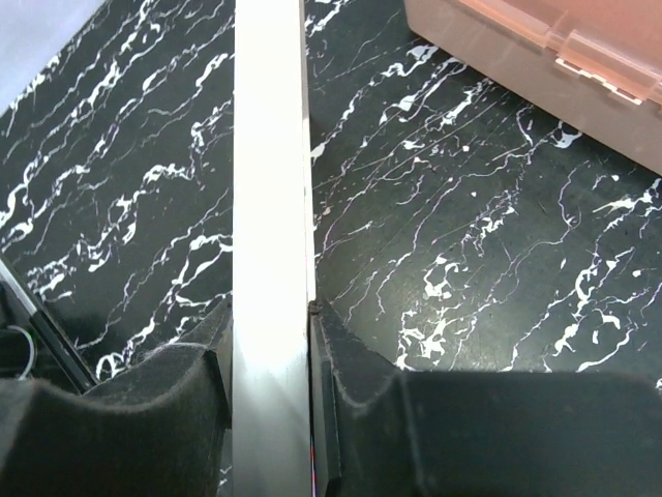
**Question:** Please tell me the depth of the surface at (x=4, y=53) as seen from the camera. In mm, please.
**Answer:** 544 mm.

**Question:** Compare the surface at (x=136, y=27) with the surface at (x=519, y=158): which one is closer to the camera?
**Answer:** The surface at (x=519, y=158).

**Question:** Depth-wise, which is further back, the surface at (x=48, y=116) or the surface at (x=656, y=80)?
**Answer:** The surface at (x=48, y=116).

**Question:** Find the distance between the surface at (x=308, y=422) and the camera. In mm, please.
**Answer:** 117 mm.

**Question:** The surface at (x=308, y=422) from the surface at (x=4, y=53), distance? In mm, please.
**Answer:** 664 mm.

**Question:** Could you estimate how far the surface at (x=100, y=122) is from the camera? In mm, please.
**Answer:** 545 mm.

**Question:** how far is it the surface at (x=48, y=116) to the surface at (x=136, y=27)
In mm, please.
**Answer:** 165 mm.

